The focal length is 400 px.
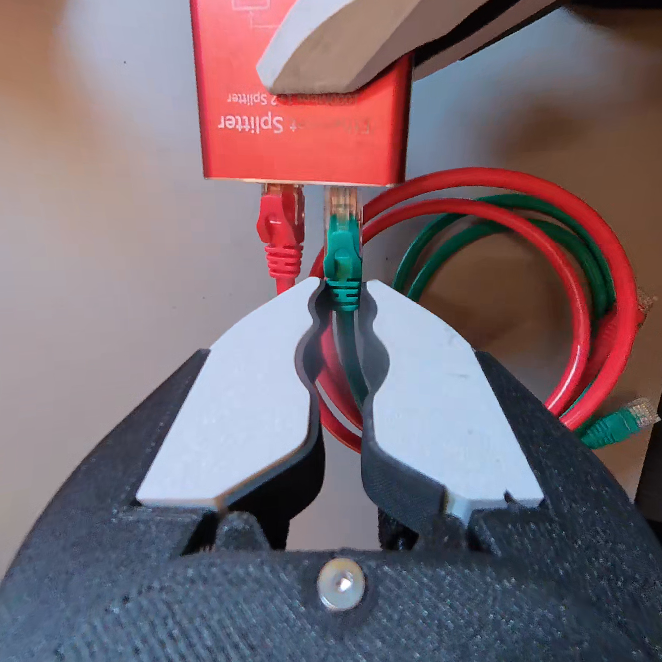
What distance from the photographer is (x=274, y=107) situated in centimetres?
10.1

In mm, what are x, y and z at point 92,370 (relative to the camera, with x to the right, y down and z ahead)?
(-110, 17, 190)

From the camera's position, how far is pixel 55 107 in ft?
0.53

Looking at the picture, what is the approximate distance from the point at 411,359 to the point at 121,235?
5.82 inches

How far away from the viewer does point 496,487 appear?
66 millimetres

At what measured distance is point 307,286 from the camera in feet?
0.39

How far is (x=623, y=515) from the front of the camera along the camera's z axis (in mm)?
62

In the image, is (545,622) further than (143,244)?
No

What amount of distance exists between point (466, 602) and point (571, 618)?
0.01 m

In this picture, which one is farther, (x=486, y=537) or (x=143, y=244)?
(x=143, y=244)

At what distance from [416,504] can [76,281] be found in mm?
177

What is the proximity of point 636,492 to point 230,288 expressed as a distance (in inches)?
9.84

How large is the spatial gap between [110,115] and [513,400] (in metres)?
0.19

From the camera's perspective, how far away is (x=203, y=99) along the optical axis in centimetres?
10.5

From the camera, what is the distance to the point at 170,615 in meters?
0.05

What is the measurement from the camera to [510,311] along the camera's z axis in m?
0.20

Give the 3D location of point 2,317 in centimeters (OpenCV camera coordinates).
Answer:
(-14.5, -0.7, 18.2)

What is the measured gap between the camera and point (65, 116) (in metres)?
0.16

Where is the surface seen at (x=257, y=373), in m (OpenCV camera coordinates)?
(-0.016, 0.009, 0.089)

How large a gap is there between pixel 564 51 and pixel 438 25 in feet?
0.44
